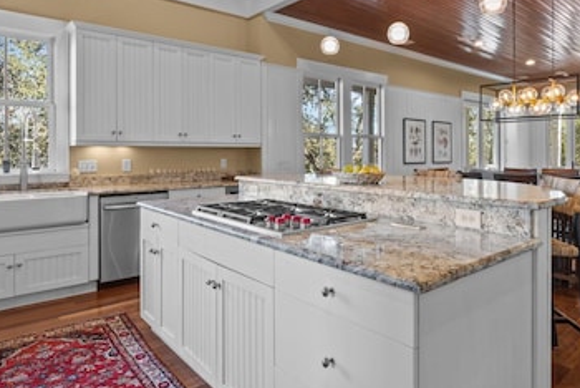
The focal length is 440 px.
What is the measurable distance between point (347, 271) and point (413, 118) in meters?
6.43

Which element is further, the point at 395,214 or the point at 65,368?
the point at 65,368

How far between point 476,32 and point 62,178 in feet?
18.0

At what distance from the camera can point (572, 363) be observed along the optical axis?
7.90 feet

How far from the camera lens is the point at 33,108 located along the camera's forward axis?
4.49 meters

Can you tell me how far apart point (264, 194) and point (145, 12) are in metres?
2.85

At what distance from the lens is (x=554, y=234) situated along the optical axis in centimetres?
278

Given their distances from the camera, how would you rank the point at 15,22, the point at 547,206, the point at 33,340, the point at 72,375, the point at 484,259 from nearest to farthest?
the point at 484,259
the point at 547,206
the point at 72,375
the point at 33,340
the point at 15,22

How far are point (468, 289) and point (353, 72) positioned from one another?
546 centimetres

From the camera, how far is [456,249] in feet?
4.91

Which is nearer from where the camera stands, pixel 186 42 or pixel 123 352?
pixel 123 352

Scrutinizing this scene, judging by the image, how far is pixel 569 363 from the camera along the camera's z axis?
2413 mm

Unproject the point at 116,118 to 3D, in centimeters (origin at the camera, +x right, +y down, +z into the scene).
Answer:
(-164, -75, 452)

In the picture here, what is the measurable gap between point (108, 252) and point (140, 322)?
108cm

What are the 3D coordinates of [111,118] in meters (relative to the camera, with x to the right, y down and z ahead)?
(-1.68, -0.75, 4.50)

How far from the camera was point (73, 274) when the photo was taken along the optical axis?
13.3 feet

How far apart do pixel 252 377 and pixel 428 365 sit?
3.13ft

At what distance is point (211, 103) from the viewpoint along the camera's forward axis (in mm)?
5043

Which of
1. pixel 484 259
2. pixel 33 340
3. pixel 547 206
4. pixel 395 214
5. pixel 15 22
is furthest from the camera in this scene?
pixel 15 22

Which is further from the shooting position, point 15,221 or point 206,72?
point 206,72

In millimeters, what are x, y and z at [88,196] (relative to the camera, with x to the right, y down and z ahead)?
(-1690, 1, 4085)

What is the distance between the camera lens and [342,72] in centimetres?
622

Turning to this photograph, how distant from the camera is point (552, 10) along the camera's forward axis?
4.85m
